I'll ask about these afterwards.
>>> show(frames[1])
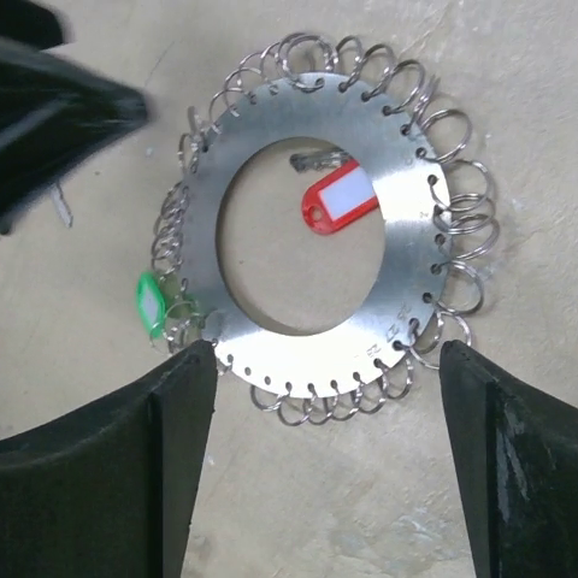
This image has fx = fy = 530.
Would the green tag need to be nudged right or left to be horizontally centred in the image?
Right.
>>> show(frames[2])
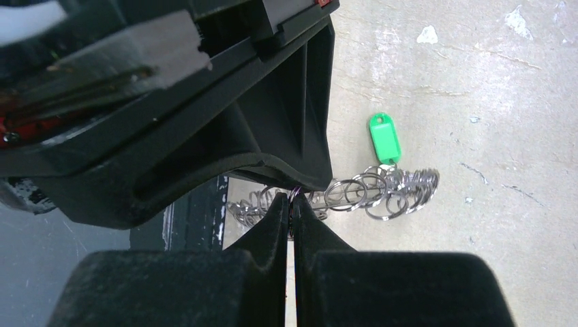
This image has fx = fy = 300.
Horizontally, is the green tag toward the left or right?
Right.
